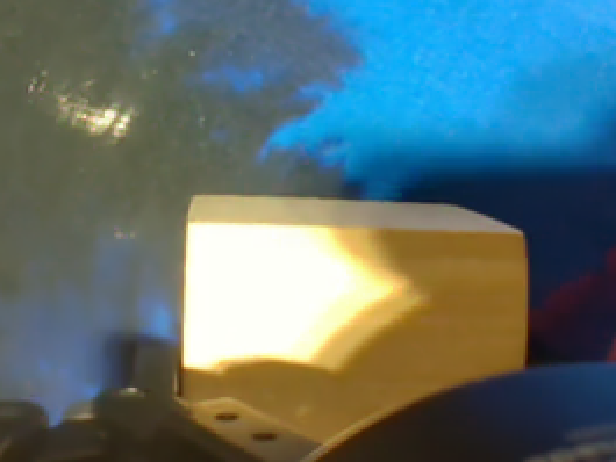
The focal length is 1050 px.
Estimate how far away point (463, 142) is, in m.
0.244
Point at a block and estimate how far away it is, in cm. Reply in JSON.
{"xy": [356, 298], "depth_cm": 18.1}
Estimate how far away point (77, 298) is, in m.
0.250
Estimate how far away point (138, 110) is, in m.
0.249
